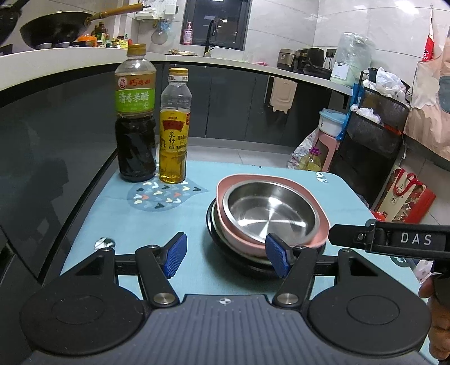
[request] Would a ruler show the yellow oil bottle located at x=173, y=140 as wider than 13 centimetres? Return a boolean.
[reply] False
[request] Please compare the yellow oil bottle located at x=173, y=140 and the steel bowl and say which is nearer to the camera. Reply in plain English.
[reply] The steel bowl.
[request] Okay, the dark vinegar bottle located at x=135, y=126 versus the pink dish: which one's closer to the camera? Reply in plain English.
[reply] Closer: the pink dish
[request] As seen in the photo, which lies farther from the camera: the light blue tablecloth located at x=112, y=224 or the black plate? Reply in plain English.
[reply] It's the light blue tablecloth.
[request] How much distance lies between the black plate located at x=214, y=233 and the steel bowl located at x=270, y=207, point to point? Reply in plain English.
[reply] Just about 9.6 centimetres.
